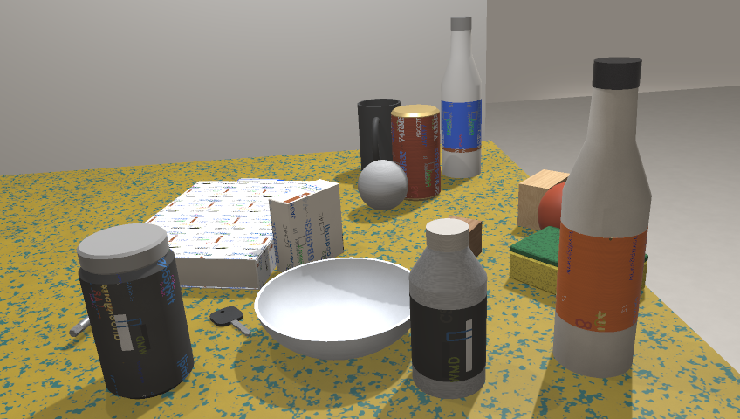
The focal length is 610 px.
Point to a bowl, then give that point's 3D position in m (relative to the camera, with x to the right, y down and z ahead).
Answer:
(337, 307), at (-0.031, 0.092, 0.571)

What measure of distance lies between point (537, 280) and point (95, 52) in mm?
901

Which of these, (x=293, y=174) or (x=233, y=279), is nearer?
(x=233, y=279)

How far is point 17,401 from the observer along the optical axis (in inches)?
18.61

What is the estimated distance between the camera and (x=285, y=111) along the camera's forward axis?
116.3 centimetres

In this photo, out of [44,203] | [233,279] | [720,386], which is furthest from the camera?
[44,203]

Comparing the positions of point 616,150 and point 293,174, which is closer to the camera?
point 616,150

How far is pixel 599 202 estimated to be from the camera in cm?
41.6

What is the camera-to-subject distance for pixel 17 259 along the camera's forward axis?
72.9 centimetres

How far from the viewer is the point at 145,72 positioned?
3.670 ft

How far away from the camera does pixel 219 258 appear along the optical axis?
61.8 centimetres

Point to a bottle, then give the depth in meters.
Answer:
(448,313), 0.423 meters

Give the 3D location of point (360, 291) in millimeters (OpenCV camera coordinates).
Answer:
(-9, 77, 579)

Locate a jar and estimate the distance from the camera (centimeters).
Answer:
[135,309], 43.6 centimeters

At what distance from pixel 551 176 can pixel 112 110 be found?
81.6cm

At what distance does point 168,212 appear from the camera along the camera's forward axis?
0.754 meters

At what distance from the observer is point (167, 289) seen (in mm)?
451

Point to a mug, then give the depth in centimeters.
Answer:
(375, 129), 90.3 centimeters

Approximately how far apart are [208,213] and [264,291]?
240 millimetres

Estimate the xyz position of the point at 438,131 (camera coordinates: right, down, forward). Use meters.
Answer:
(0.092, -0.105, 0.823)

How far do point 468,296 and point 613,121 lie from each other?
152 millimetres
